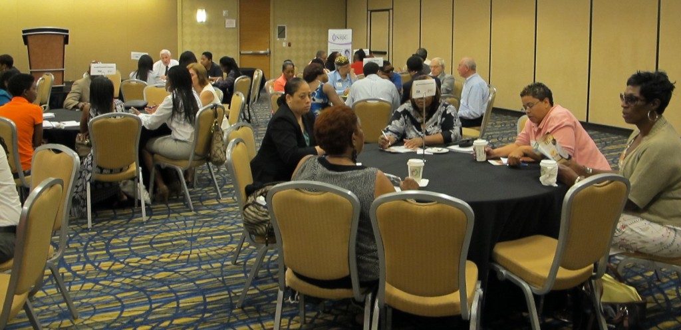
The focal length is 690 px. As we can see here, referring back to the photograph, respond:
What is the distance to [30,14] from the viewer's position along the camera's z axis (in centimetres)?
1549

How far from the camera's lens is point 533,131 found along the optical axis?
4.55 metres

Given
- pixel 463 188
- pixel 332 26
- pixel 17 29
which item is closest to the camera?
pixel 463 188

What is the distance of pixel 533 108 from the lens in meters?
4.36

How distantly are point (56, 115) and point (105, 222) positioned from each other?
1810mm

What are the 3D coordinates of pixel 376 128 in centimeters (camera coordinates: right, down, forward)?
(36, -37, 685)

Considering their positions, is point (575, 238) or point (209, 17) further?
point (209, 17)

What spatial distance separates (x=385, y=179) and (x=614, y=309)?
4.66 ft

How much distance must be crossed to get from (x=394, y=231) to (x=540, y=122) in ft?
6.63

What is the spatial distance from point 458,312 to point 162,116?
394 centimetres

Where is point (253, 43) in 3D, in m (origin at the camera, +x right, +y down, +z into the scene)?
(-2.31, -3.20, 18.23)

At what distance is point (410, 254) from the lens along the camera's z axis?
2.82 metres

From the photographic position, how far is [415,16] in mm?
16078

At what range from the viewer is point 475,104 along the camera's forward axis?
299 inches

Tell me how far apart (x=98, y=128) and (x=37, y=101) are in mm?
4820

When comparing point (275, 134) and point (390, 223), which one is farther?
point (275, 134)

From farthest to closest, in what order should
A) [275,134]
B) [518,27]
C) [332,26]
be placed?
[332,26] > [518,27] > [275,134]

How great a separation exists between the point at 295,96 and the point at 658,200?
7.38 feet

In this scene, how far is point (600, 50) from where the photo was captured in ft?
35.7

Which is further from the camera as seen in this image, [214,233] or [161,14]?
[161,14]

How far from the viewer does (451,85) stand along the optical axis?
9398mm

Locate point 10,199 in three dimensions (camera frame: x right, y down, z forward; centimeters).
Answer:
(-153, 16, 322)

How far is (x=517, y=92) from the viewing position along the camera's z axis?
510 inches
